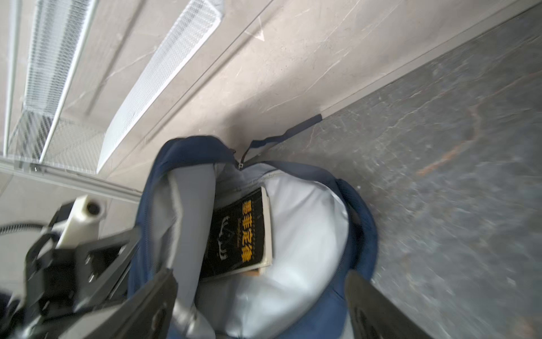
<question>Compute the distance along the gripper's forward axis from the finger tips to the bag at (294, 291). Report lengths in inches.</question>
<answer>Approx. 5 inches.</answer>
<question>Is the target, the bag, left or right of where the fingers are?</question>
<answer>Right.</answer>
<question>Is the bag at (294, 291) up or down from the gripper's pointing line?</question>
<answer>Down.</answer>
